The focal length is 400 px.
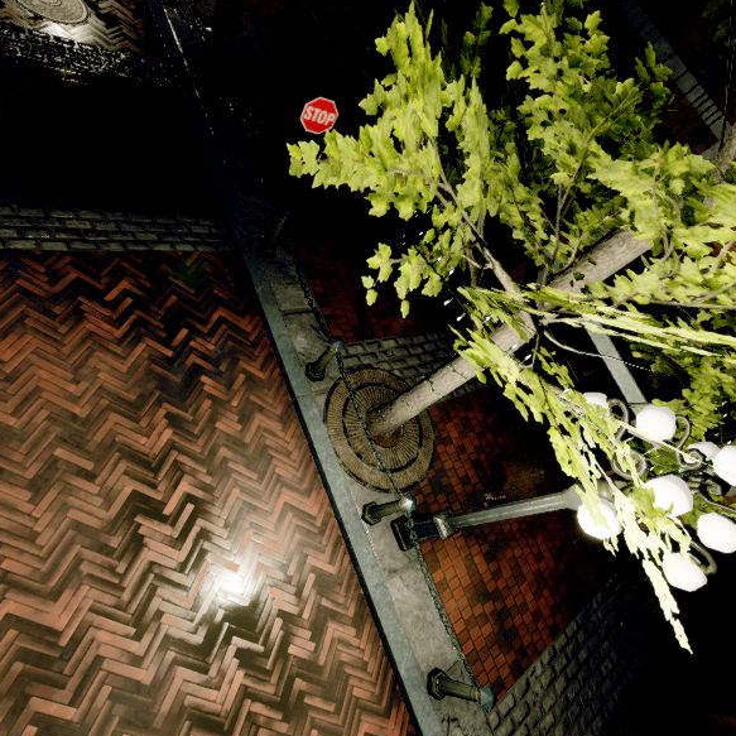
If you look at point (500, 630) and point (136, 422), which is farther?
point (500, 630)

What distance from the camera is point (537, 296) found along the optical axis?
1606 mm

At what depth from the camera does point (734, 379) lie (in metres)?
2.45

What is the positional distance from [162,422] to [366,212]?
5.34 meters

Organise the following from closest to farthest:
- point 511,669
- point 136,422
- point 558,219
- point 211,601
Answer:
1. point 558,219
2. point 211,601
3. point 136,422
4. point 511,669

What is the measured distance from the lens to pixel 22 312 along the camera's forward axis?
4.18 m

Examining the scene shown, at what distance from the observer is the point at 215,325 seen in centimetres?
525

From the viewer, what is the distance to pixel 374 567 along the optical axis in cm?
476

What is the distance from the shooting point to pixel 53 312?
434 cm

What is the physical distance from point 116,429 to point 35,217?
271cm

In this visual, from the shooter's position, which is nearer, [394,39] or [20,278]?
[394,39]

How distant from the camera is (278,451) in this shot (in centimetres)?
494

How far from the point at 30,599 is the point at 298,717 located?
8.79ft

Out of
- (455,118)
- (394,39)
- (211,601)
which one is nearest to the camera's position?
(394,39)

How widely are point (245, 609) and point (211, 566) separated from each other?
56cm

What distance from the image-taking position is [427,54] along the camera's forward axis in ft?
5.71

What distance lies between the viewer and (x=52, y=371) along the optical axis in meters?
4.08

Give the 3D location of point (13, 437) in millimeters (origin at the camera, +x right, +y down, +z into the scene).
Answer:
(-3296, 649, 3700)

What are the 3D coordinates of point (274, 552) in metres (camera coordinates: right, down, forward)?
(-1.04, 2.05, 4.41)

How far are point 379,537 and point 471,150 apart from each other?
429cm

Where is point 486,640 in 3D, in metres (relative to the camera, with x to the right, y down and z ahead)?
(1.53, 3.55, 5.15)

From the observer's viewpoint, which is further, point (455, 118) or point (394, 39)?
point (455, 118)

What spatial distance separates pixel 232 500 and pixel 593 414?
3743 millimetres
